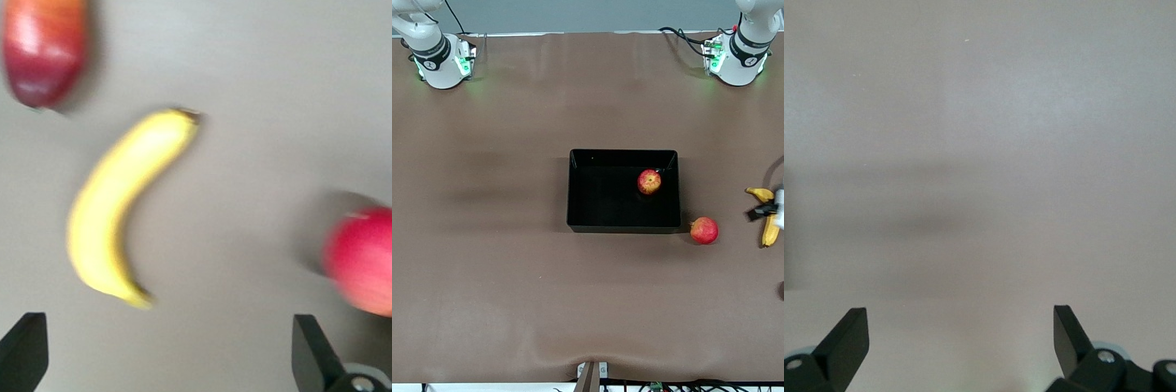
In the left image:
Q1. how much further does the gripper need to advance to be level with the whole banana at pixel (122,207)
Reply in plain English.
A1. Moving straight along its axis, the tool tip reaches the level of the whole banana at pixel (122,207) after 20.2 centimeters.

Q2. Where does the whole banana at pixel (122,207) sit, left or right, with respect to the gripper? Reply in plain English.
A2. To grasp the whole banana at pixel (122,207), the jaws have to slide left.

